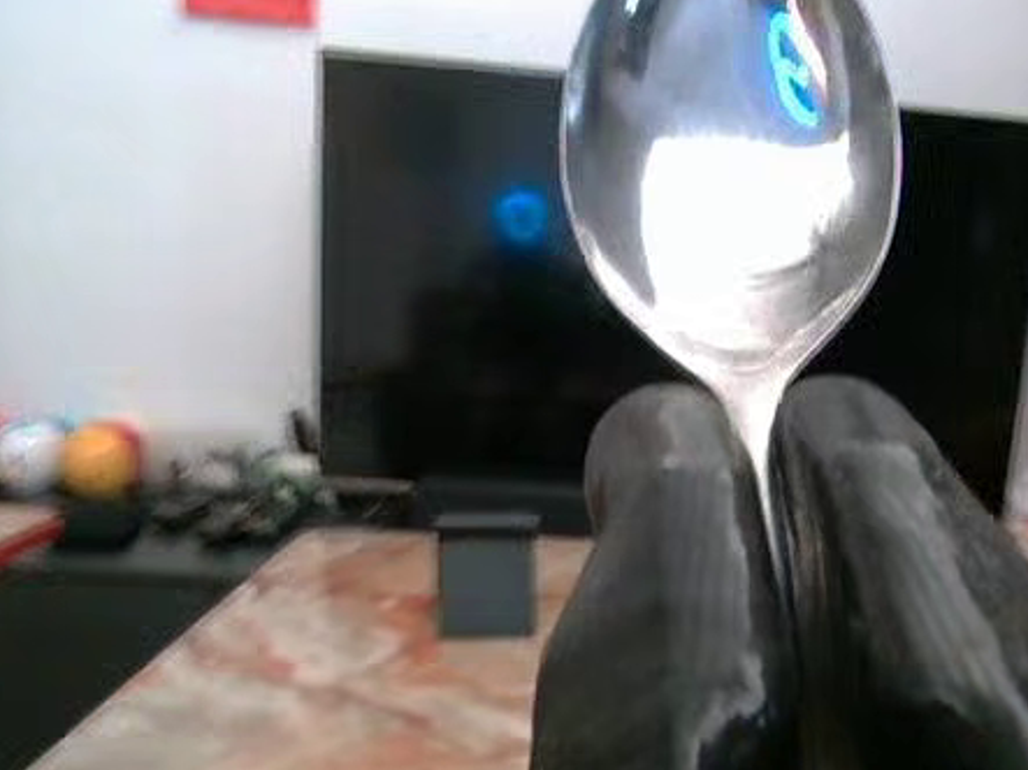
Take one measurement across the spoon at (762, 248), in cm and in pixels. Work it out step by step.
True size ≈ 3.5 cm
Opposite edges: (581, 248), (885, 248)
Apparent size = 885 - 581 = 304 px
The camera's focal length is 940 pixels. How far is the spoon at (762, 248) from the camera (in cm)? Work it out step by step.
Depth = focal length · true size / apparent size = 940 · 3.5 / 304 = 10.8 cm
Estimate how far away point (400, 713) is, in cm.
53.0
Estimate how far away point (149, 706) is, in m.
0.517
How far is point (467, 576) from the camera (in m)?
0.644
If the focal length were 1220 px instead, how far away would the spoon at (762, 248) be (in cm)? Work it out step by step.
Depth = focal length · true size / apparent size = 1220 · 3.5 / 304 = 14.0 cm
